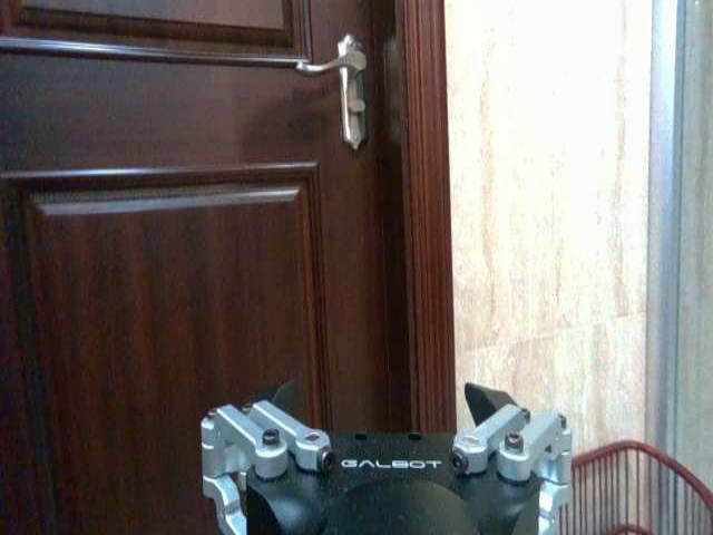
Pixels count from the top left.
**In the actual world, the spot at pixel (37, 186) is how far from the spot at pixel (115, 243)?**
It comes to 4.5 inches.

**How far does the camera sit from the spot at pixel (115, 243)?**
That's 22.1 inches.

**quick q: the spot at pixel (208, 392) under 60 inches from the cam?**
yep

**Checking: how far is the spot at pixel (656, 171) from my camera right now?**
I'd estimate 29.1 inches.

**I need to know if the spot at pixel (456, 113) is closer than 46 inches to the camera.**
yep

